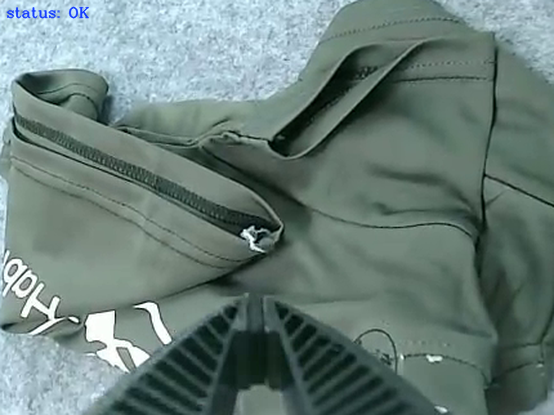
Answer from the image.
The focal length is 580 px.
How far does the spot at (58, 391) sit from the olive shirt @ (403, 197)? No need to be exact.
200 mm
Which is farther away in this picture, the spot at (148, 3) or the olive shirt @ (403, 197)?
The spot at (148, 3)
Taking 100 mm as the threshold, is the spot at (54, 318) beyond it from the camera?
Yes
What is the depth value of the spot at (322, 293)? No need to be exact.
240 mm
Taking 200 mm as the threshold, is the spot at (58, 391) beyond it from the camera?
Yes
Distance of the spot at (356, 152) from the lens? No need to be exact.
244 mm
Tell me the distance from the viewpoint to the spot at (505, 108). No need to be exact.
222 mm
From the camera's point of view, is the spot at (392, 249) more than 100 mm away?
Yes
